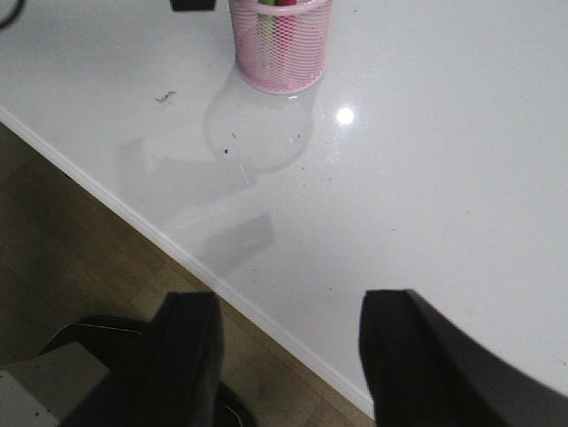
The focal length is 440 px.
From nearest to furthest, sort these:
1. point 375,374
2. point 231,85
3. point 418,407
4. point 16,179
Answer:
point 418,407, point 375,374, point 231,85, point 16,179

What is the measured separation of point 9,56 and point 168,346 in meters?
0.416

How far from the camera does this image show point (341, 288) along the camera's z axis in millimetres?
331

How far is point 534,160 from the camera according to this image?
1.207 feet

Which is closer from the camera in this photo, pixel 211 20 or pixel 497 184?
pixel 497 184

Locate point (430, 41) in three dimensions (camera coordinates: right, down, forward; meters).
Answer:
(0.134, -0.157, 0.408)

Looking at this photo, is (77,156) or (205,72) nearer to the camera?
(77,156)

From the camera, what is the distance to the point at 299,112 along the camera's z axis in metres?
0.382

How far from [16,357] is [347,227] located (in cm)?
105.3

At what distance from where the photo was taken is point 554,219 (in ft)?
1.150

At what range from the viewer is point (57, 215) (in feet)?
3.920

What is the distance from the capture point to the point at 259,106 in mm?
384

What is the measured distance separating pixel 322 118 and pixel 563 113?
205 millimetres

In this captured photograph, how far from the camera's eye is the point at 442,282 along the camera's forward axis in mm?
333

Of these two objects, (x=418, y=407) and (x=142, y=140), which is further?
(x=142, y=140)

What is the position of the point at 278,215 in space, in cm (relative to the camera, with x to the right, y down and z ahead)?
(-0.4, 0.1, 35.0)

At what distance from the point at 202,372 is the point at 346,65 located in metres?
0.357

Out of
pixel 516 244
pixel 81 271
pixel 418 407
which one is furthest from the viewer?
pixel 81 271

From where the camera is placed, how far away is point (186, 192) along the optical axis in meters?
0.356

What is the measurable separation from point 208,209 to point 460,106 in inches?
9.11

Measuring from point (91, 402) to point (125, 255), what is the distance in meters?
1.147

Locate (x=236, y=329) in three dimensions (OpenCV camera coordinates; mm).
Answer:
(-113, 278, 1079)

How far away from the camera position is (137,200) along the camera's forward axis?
35.4 cm
